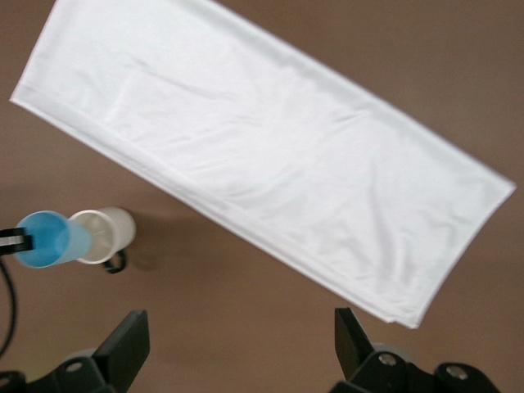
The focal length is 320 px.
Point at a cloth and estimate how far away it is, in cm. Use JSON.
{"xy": [269, 155], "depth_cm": 60.6}
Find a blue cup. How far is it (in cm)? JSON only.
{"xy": [43, 237], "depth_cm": 40.8}
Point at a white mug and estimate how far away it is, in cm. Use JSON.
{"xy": [105, 234], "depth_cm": 52.7}
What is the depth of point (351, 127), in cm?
59.5
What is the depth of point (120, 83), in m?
0.601
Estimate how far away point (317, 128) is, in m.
0.598
